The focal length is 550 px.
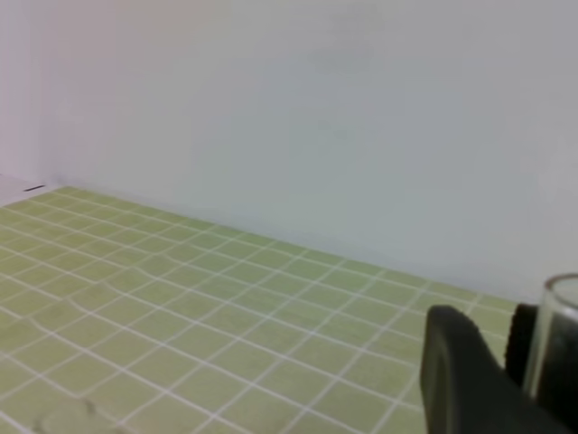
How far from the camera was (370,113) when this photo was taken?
1.703ft

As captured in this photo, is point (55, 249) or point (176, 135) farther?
point (176, 135)

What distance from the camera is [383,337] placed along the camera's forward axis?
44.3cm

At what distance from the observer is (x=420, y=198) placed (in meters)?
0.521

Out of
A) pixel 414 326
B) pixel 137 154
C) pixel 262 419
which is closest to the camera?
pixel 262 419

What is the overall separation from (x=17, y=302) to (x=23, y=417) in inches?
6.85

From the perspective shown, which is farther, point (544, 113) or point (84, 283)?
point (84, 283)

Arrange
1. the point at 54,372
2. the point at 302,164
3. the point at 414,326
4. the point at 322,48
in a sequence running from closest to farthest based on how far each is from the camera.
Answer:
the point at 54,372 < the point at 414,326 < the point at 322,48 < the point at 302,164

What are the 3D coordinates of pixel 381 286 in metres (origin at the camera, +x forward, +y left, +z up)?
(0.523, -0.098, -0.051)

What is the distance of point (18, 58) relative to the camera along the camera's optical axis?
0.814 metres

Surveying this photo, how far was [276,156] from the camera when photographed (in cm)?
60.2

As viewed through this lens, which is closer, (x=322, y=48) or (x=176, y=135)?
(x=322, y=48)

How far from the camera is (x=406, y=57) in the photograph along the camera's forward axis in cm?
48.0

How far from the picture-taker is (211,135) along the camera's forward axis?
646mm

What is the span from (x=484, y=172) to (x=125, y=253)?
1.249 feet

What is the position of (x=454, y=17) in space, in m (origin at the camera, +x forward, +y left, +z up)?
(0.447, -0.141, 0.173)

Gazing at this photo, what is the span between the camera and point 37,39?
771 millimetres

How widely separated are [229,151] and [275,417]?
356 mm

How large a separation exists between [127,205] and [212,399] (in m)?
0.443

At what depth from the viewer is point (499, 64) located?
44.0 centimetres

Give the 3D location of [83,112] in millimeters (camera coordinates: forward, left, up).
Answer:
(771, 272, 168)

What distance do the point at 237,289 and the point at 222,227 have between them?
167 mm

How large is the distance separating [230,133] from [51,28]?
32.0 cm
